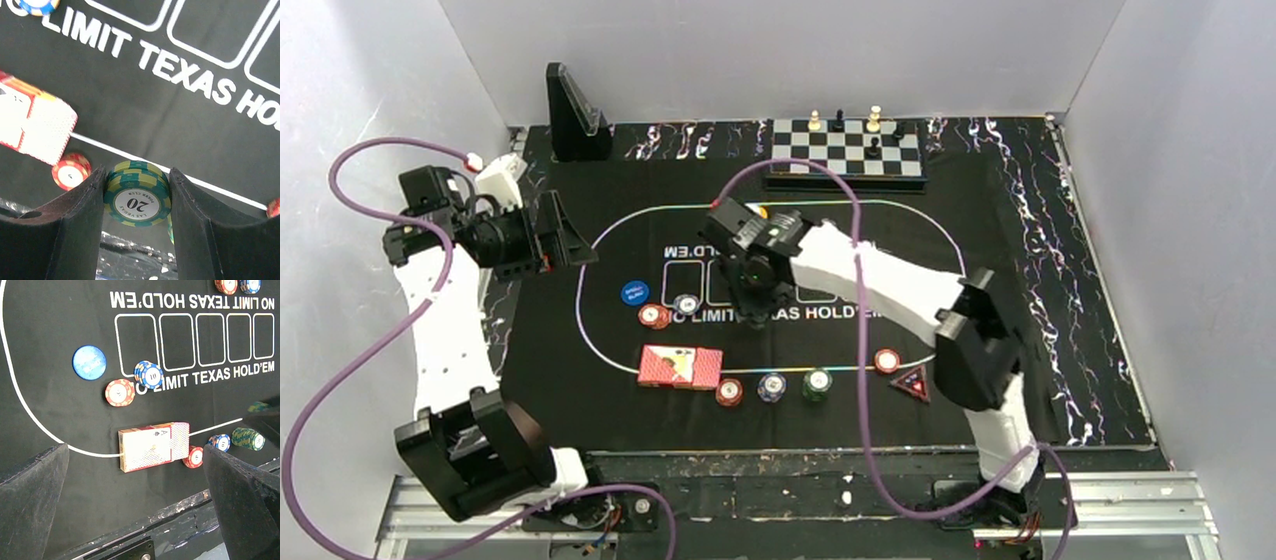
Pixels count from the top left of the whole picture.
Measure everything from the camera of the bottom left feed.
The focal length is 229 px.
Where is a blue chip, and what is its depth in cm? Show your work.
Position in the image: (89, 362)
Opposite edges: (81, 347), (97, 378)
Span in pixels = √((97 - 81)² + (378 - 347)²) = 35 px
True span ≈ 4.8 cm
Distance = focal length · true span / span in pixels = 229 · 4.8 / 35 = 31.4 cm
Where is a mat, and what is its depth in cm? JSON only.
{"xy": [44, 409], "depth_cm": 31.4}
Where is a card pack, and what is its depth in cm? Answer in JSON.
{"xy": [153, 447], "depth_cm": 38.0}
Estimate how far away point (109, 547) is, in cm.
40.1
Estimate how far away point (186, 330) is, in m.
0.40
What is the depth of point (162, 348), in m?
0.39
